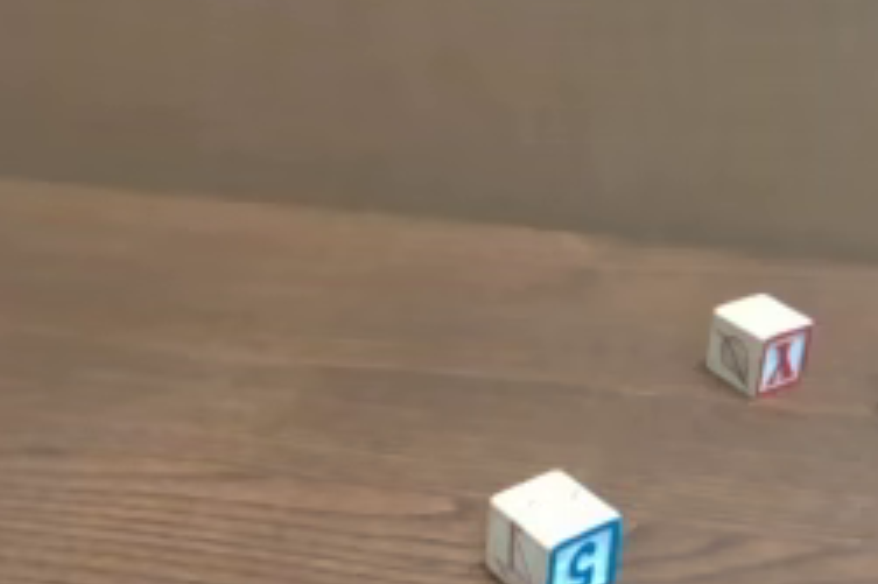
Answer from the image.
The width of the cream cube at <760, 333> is 4.1 centimetres.
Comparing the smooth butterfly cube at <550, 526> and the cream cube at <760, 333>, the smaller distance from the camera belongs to the smooth butterfly cube.
